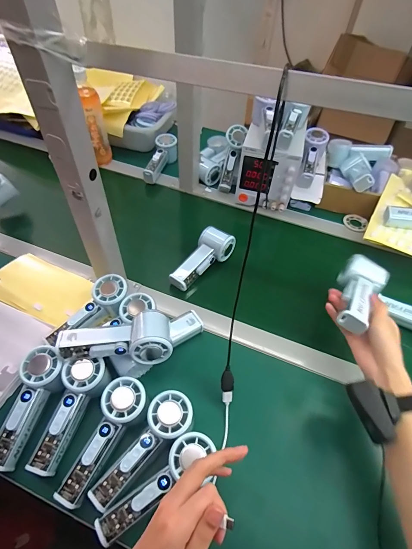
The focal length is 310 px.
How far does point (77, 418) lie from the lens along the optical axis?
16.70 inches

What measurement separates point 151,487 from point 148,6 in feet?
4.00

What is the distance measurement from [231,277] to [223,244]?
28.7 cm

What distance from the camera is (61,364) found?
1.408ft

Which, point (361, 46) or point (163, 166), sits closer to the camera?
point (163, 166)

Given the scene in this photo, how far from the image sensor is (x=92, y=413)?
44.5cm

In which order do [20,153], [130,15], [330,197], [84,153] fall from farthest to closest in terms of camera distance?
[20,153], [130,15], [330,197], [84,153]

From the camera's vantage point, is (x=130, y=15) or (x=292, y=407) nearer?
(x=292, y=407)

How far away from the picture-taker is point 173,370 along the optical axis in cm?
49.0

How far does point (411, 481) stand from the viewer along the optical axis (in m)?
0.34

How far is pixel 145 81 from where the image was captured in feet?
2.95

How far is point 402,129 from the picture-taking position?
7.408 feet

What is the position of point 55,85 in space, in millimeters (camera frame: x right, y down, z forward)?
(-149, -187, 304)

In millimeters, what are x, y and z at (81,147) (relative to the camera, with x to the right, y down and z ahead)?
(-149, -152, 368)

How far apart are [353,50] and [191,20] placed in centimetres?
220.5

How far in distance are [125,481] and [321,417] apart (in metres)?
0.29

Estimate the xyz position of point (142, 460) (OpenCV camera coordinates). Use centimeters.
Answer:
(-8.0, 23.1, 38.3)

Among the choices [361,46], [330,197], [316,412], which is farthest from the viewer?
[361,46]

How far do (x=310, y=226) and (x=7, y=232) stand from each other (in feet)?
2.37

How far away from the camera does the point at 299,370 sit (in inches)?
19.36

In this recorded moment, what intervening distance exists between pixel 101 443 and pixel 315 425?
0.31m

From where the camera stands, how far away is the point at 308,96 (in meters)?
0.27

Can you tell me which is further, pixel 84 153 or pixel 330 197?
pixel 330 197
